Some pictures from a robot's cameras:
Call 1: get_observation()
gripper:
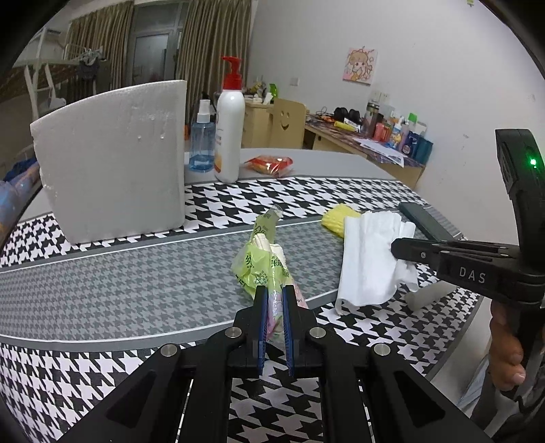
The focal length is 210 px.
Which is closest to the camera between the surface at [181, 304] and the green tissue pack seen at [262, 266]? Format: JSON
{"answer": "green tissue pack seen at [262, 266]"}

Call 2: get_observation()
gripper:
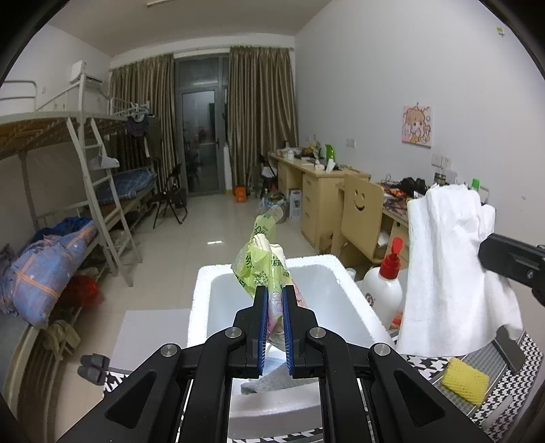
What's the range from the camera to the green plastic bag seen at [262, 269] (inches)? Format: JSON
{"answer_in": 5.0}

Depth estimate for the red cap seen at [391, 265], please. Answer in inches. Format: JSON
{"answer_in": 9.4}

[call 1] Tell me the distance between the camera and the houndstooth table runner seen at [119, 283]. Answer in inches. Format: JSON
{"answer_in": 6.1}

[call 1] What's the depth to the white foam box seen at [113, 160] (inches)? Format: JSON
{"answer_in": 5.5}

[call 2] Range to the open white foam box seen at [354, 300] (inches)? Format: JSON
{"answer_in": 7.7}

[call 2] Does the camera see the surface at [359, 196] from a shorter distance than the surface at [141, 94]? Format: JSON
{"answer": true}

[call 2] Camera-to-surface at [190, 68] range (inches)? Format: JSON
{"answer_in": 100.1}

